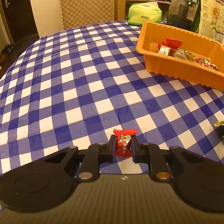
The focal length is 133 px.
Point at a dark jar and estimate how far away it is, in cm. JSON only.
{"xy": [181, 11], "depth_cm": 37.6}
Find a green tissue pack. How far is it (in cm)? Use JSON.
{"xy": [144, 12], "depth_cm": 41.7}
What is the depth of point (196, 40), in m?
0.341
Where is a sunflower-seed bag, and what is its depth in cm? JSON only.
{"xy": [212, 16], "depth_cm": 33.5}
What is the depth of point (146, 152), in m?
0.096
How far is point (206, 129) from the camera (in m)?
0.214
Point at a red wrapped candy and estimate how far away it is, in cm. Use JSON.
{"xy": [124, 142], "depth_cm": 14.0}
